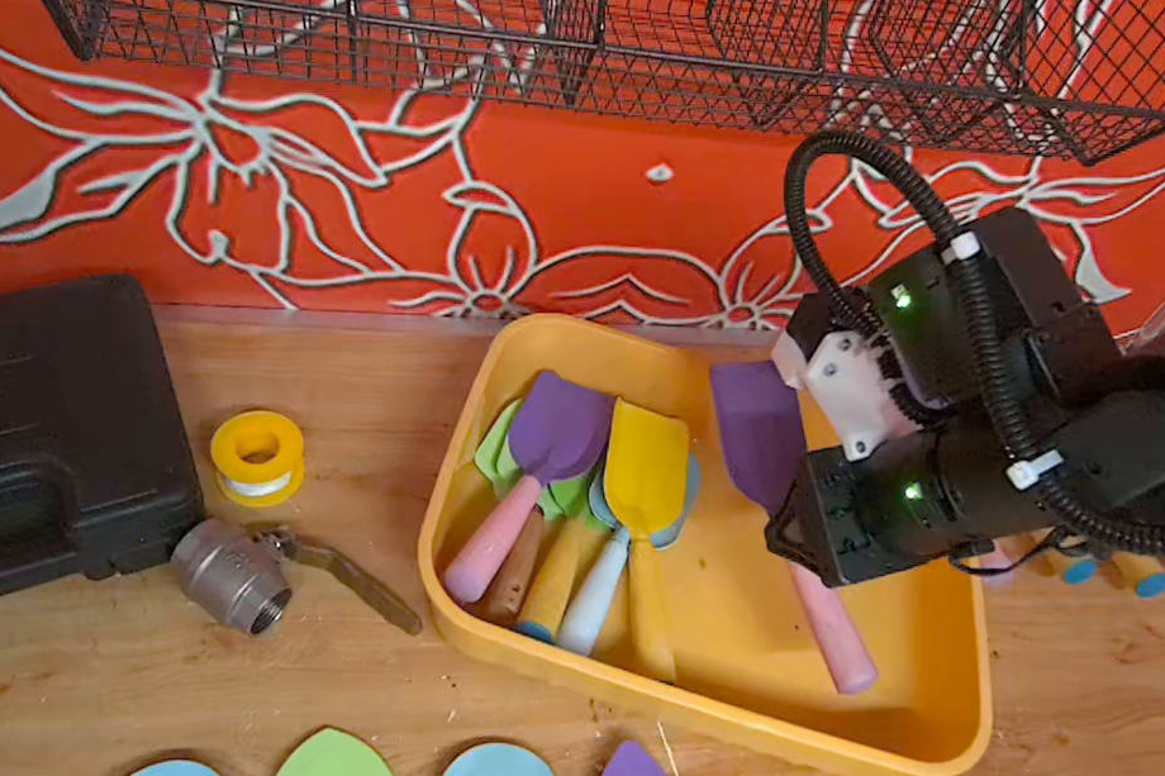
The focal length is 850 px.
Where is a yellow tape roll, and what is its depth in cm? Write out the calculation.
Position in the image: (261, 453)
Edge pixels: (257, 410), (257, 506)
Size in pixels = 506 - 410 = 96 px
Real size ≈ 6.2 cm
Depth = focal length · real size / size in pixels = 850 · 6.2 / 96 = 54.9 cm
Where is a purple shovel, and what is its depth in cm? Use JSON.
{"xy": [565, 415], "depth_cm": 62.5}
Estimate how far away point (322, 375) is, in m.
0.643
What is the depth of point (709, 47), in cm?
55.6
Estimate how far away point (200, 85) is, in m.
0.549
